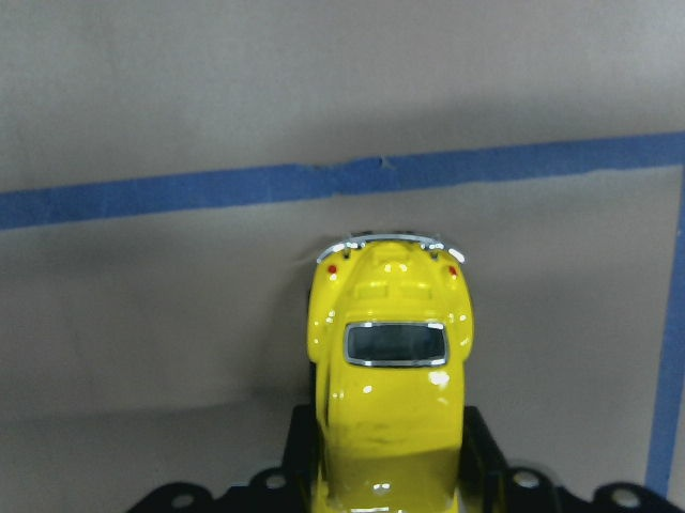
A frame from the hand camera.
| relative depth the spot at pixel column 663, row 379 wrt the spot at pixel column 392, row 175 | 28 millimeters. |
| the spot at pixel column 292, row 462 camera distance | 122 millimeters. |
| farther from viewpoint the spot at pixel column 456, row 27 vs the spot at pixel column 99, row 404 | The spot at pixel column 99, row 404. |
| lens-to-spot at pixel column 268, row 247 distance | 142 millimeters. |
| straight-line distance the spot at pixel column 292, row 462 to the spot at pixel column 99, row 404 | 71 millimeters. |
| viewer distance to the spot at pixel column 196, row 158 | 133 millimeters. |
| Distance (the spot at pixel column 392, row 175, the spot at pixel column 268, row 247) | 41 millimeters. |
